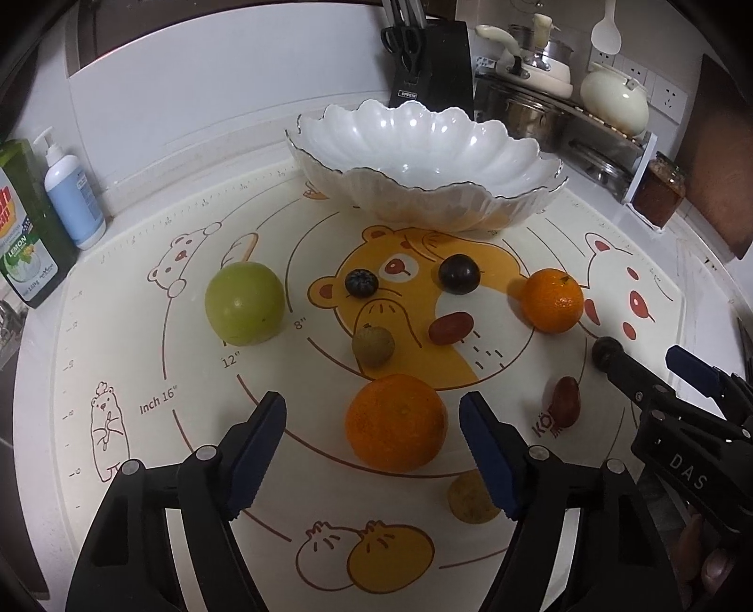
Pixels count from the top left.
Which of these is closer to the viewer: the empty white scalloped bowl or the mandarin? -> The mandarin.
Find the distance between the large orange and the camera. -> About 11.3 cm.
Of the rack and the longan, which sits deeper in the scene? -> The rack.
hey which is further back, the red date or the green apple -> The red date.
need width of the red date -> About 1.8 cm.
